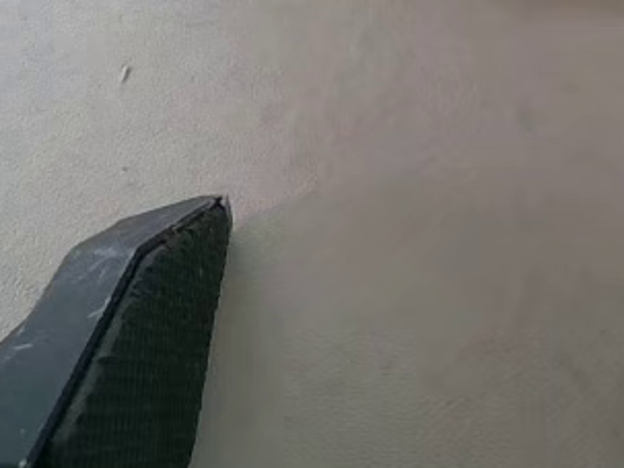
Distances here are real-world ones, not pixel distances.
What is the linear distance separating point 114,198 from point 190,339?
0.097 ft

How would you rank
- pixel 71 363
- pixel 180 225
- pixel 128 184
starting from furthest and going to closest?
pixel 128 184
pixel 180 225
pixel 71 363

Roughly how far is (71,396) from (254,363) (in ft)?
0.120

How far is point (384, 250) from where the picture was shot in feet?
0.352

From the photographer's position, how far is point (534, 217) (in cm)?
10.9

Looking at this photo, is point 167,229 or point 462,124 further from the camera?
point 462,124

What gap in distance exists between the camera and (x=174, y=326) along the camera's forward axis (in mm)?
83

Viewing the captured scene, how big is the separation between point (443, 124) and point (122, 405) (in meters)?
0.065

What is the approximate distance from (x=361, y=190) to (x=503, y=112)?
26mm

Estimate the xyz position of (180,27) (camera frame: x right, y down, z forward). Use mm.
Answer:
(-20, -32, 126)

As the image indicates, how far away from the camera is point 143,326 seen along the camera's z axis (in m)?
0.076

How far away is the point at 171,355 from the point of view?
82 mm

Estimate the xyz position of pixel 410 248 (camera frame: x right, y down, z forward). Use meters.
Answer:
(0.013, 0.002, 0.107)

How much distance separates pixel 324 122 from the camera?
0.117 m

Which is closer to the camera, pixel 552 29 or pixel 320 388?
pixel 320 388

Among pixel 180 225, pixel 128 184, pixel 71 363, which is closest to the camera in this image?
pixel 71 363

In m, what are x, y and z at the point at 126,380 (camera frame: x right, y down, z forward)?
(-0.015, 0.012, 0.072)

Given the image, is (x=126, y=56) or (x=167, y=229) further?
(x=126, y=56)

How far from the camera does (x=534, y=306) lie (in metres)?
0.103

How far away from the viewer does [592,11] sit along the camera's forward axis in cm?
13.2

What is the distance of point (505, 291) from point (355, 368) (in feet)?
0.072

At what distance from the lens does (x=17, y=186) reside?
0.358ft
